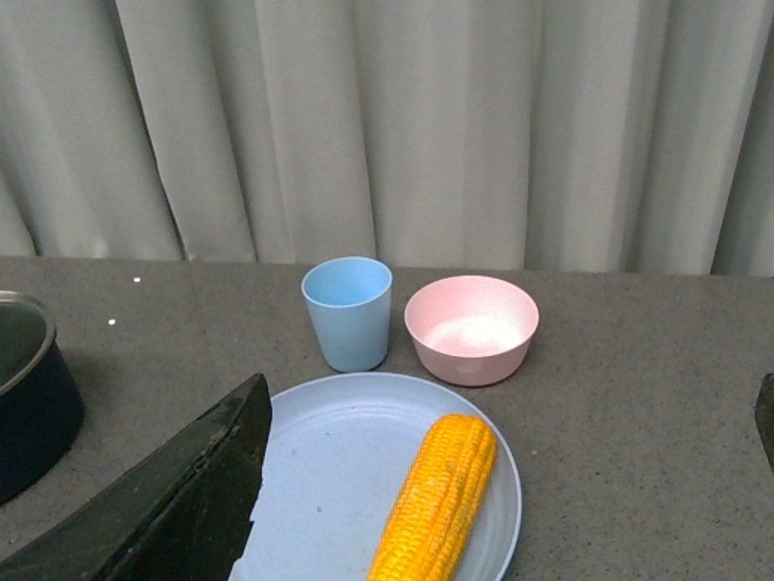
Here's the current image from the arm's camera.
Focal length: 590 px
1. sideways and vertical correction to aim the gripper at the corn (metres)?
left 0.018 metres; down 0.241 metres
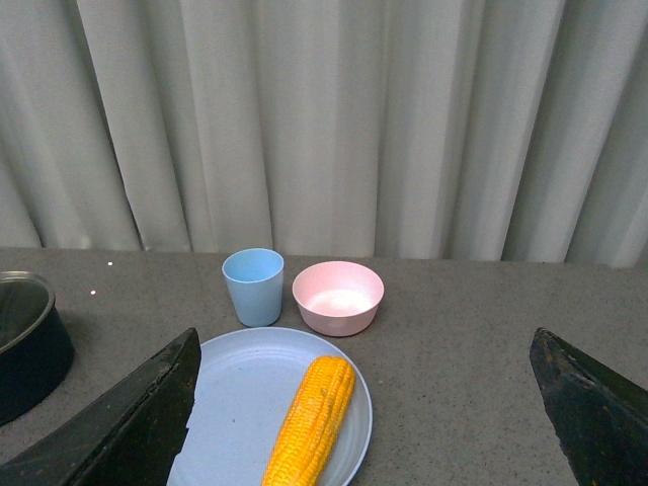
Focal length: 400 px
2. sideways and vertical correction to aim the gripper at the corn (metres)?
left 0.023 metres; down 0.242 metres
